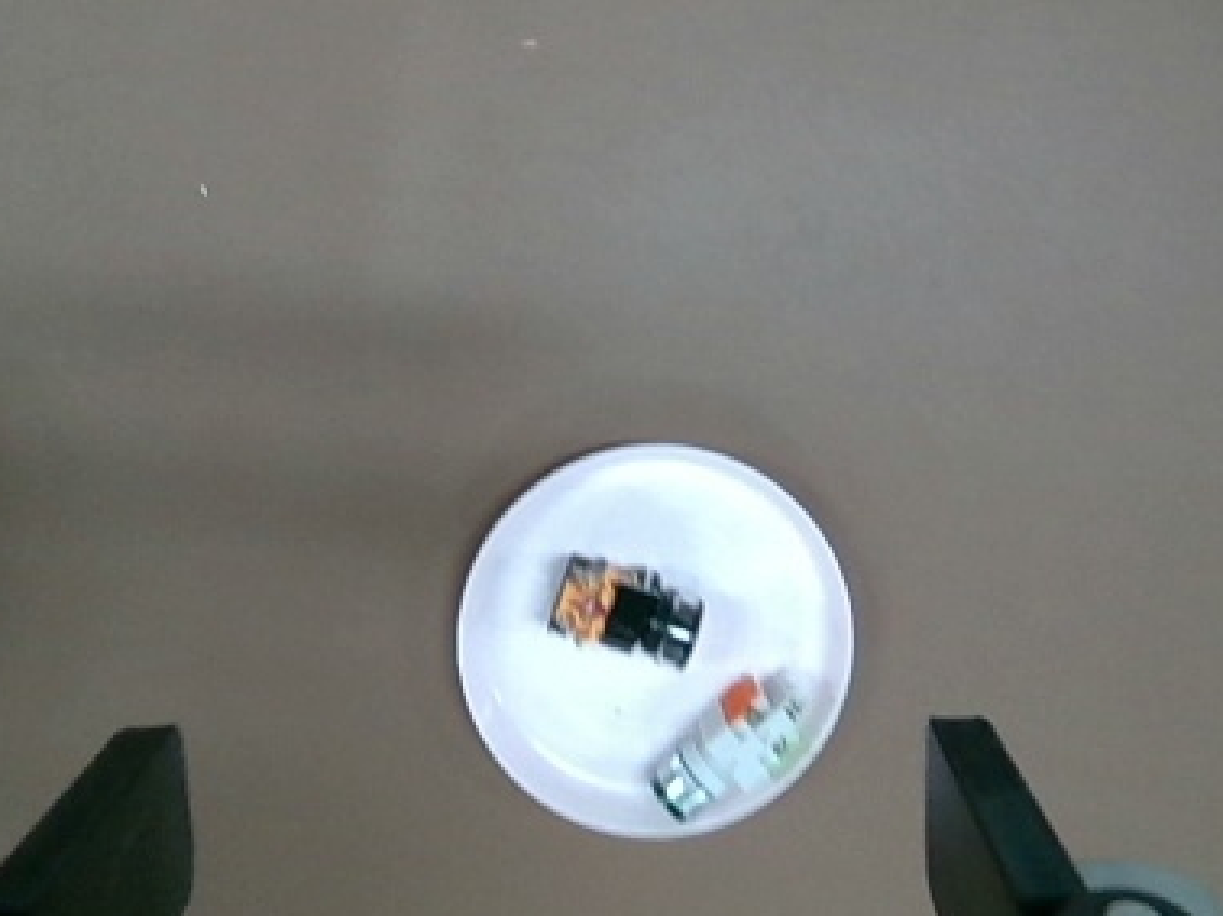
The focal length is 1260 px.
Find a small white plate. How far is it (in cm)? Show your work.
Pixel: (710, 519)
Endpoints: (457, 642), (852, 642)
Apparent span = 852 − 457 = 395 px
Actual span ≈ 18.6 cm
Distance from the camera = focal length × actual span / apparent span = 1260 × 18.6 / 395 = 59.3 cm
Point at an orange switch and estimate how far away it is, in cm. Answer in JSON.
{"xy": [626, 616], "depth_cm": 56.9}
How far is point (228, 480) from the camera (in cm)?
59.1
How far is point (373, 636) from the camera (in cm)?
59.6
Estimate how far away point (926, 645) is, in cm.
60.5
